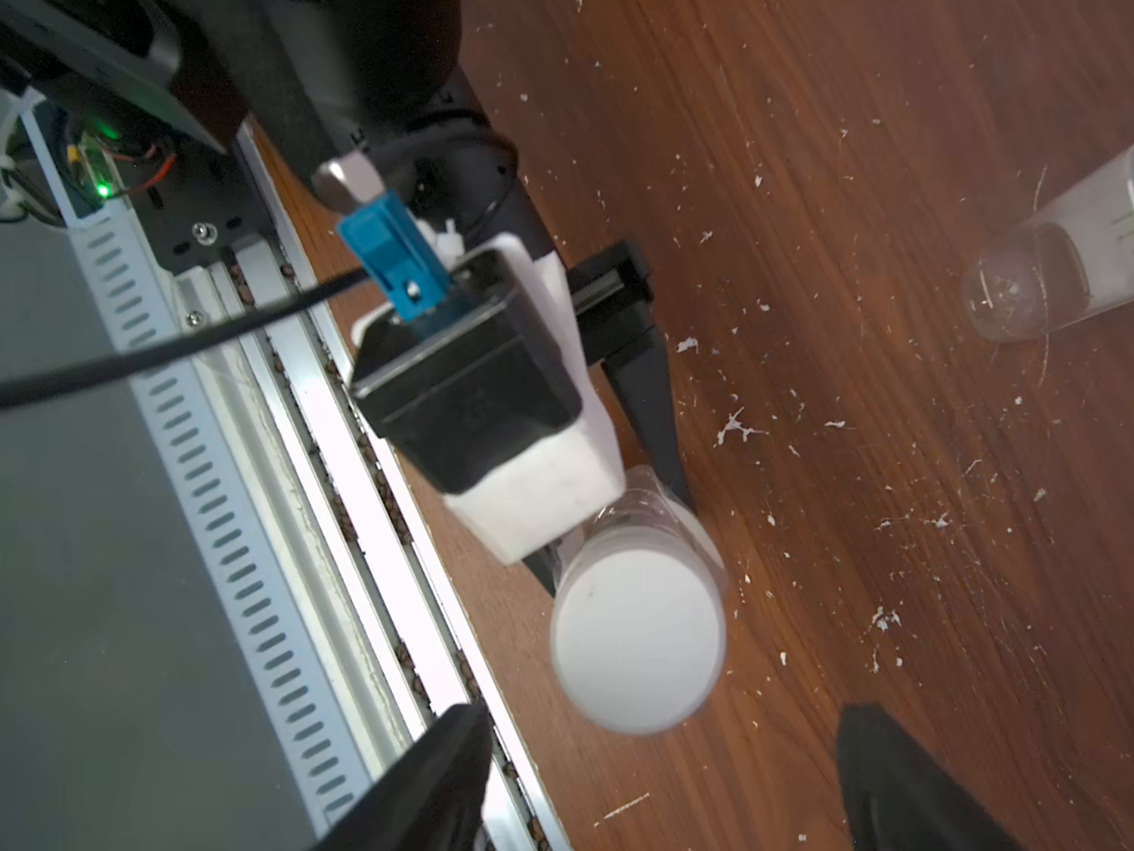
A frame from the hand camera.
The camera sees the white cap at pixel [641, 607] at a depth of 0.109 metres.
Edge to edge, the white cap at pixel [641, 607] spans 0.037 metres.
